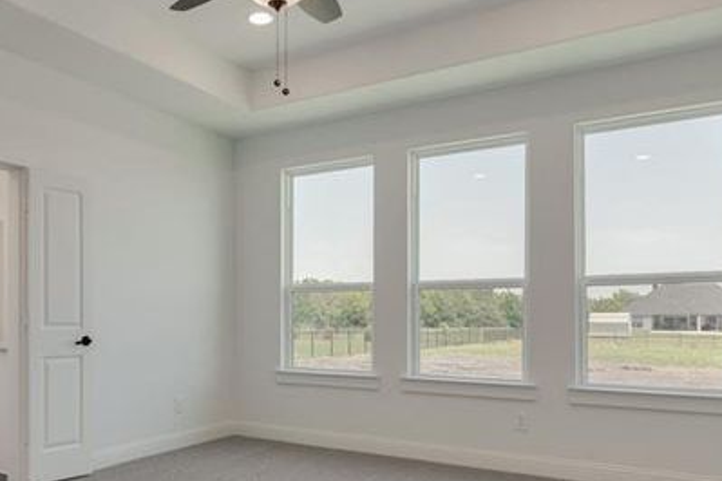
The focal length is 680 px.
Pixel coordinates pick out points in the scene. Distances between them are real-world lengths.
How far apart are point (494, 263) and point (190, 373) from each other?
2567 mm

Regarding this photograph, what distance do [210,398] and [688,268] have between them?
3663mm

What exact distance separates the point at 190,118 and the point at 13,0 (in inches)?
83.7

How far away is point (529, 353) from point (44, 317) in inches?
130

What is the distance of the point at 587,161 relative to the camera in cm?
495

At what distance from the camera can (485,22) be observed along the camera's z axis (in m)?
4.63

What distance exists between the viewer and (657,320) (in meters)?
4.66

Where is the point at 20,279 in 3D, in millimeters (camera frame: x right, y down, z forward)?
(-2200, 250, 4052)

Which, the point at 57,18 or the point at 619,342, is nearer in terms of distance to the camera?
the point at 57,18

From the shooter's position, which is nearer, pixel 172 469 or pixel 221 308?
pixel 172 469

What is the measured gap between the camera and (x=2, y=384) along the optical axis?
13.9ft

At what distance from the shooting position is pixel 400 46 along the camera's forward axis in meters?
4.88

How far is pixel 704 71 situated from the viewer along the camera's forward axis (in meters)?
4.64

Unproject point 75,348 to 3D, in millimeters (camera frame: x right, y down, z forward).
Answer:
(-1954, 733, 4293)

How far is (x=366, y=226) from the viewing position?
5657mm

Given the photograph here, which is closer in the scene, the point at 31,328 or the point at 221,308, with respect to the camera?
the point at 31,328

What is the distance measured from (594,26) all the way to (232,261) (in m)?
3.34

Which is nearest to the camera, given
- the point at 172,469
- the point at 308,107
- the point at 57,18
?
the point at 57,18

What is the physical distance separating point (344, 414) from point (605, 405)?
1.91 meters

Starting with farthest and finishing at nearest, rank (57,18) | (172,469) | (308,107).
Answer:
(308,107) > (172,469) > (57,18)

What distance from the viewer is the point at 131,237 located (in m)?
4.98

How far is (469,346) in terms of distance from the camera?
5145mm

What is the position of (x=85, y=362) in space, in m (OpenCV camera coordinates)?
(-1.90, 0.84, 4.35)
